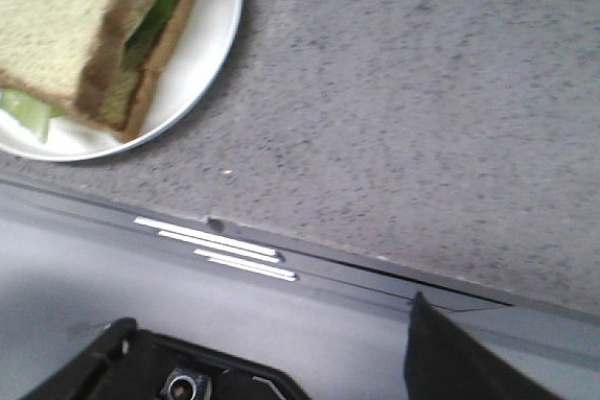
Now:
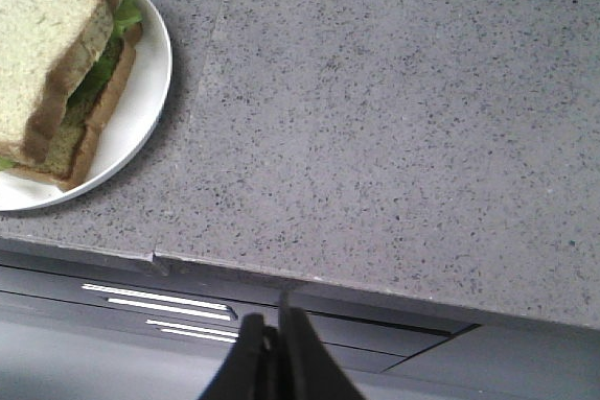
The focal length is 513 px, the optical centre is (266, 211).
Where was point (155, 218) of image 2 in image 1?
[212, 177]
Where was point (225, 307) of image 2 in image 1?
[274, 252]
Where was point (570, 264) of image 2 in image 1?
out of view
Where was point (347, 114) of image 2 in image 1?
[436, 69]
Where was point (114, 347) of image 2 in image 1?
[160, 266]
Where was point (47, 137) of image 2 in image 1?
[102, 87]
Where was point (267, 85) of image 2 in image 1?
[345, 28]
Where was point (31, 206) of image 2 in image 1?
[85, 158]
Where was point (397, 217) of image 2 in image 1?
[481, 196]
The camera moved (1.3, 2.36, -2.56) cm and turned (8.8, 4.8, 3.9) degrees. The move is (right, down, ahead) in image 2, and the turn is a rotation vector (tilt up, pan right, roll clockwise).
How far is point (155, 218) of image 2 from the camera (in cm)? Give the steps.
In image 1: (212, 177)
Lens distortion: small
Corrected for the turn = (212, 177) rotated by (-8.8, -4.8, -3.9) degrees = (168, 261)
Parallax in y = 261 − 218 = 43 px
Pixels from centre = 261 − 211 = 50 px
Depth = (focal length × move down − pixels from centre × move ahead) / parallax = (513 × 2.36 − 50 × (-2.56)) / 43 = (1210.68 − (-128)) / 43 = 1338.68 / 43 = 31.1 cm
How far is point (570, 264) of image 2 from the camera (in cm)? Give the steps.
In image 1: out of view, so can't triangulate
Estimated depth ≈ 28.4 cm
